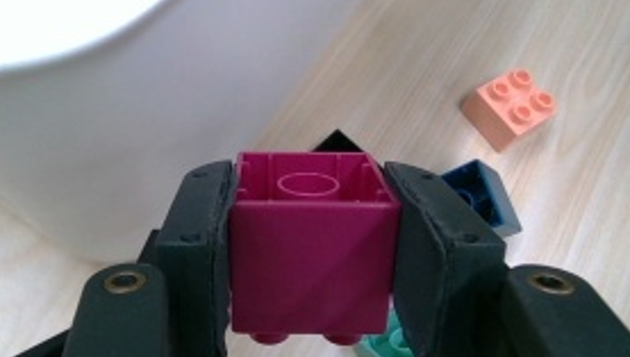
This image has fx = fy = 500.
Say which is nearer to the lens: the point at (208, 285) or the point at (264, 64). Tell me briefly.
The point at (208, 285), by the look of it.
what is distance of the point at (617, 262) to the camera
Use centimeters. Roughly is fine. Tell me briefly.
About 25 cm.
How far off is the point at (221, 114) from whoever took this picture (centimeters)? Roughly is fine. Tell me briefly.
Roughly 17 cm.
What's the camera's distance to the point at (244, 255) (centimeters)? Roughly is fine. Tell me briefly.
Roughly 9 cm from the viewpoint.
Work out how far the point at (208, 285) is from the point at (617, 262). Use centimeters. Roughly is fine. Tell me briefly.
Somewhere around 25 cm.
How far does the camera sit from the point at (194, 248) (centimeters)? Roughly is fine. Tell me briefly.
Maybe 7 cm.
